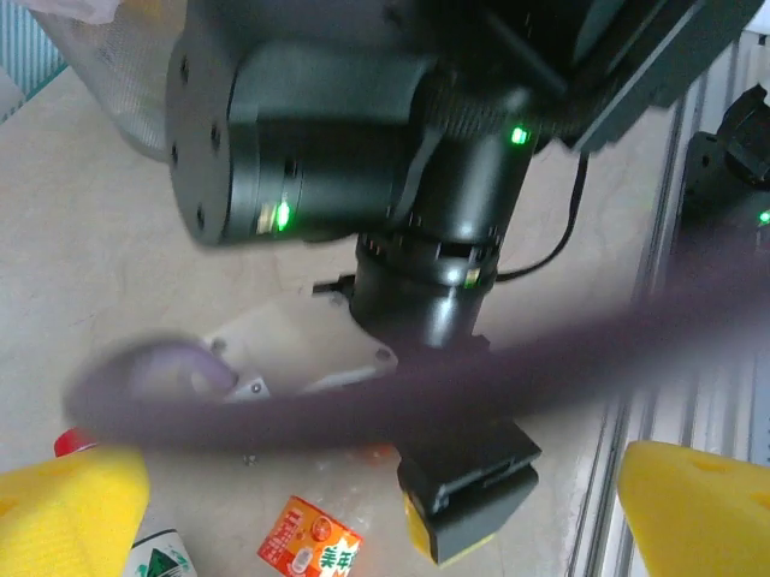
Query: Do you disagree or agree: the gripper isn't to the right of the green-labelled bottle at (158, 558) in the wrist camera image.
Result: Disagree
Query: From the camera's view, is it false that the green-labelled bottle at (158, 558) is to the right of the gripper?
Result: Yes
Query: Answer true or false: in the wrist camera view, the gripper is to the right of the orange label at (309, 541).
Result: True
